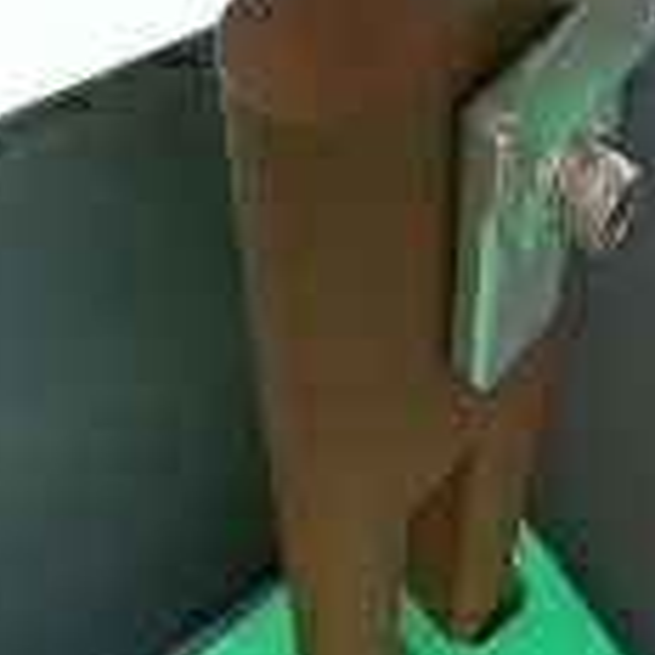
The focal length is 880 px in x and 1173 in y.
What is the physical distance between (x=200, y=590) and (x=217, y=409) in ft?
0.17

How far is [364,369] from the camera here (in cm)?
13.7

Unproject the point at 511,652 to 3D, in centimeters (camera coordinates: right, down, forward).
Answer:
(5.4, 7.2, 25.3)

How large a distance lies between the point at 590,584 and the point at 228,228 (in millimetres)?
157

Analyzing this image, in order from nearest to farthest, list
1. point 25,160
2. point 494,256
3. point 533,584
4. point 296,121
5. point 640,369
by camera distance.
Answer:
point 296,121, point 494,256, point 25,160, point 533,584, point 640,369

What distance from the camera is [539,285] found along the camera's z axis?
14.5 cm

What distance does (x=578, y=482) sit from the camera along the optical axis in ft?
1.02

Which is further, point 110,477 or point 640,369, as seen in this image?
point 640,369

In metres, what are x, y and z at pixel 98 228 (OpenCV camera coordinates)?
(-0.060, -0.019, 0.241)

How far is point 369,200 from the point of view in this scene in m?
0.12

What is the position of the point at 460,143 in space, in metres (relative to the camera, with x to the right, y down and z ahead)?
(0.019, -0.020, 0.127)

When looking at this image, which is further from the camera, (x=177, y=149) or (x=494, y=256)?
(x=177, y=149)

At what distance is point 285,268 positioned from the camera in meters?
0.13

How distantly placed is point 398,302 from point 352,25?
0.03 metres

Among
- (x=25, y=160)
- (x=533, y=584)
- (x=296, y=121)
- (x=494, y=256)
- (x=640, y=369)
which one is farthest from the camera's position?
(x=640, y=369)

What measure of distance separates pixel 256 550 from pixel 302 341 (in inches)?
7.42

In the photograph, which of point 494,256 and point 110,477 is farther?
point 110,477

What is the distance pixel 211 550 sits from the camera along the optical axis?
300 millimetres

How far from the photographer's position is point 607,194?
4.72 inches

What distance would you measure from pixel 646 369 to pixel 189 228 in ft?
0.53

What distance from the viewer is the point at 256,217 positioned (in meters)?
0.12

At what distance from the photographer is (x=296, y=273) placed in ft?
0.41

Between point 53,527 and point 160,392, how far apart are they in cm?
4.4
